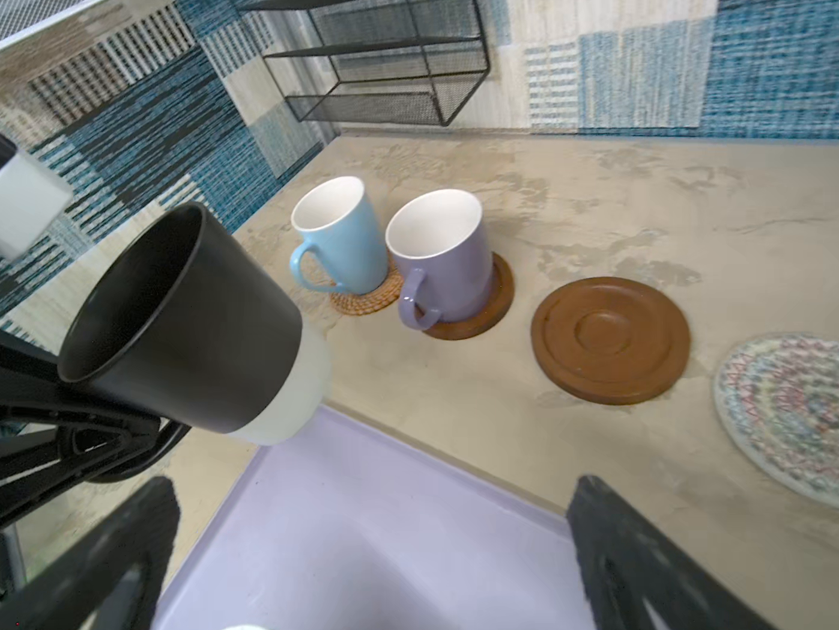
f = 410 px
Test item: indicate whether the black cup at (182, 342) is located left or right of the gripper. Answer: left
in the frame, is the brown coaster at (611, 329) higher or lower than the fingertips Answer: higher
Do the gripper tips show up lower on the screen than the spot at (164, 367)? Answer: yes
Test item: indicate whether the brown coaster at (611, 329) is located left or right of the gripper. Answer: right
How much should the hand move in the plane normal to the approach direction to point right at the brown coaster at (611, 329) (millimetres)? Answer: right 192 mm, down 96 mm
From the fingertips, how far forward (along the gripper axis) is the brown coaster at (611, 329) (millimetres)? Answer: ~206 mm
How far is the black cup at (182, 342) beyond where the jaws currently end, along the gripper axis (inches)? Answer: ~2.7 in
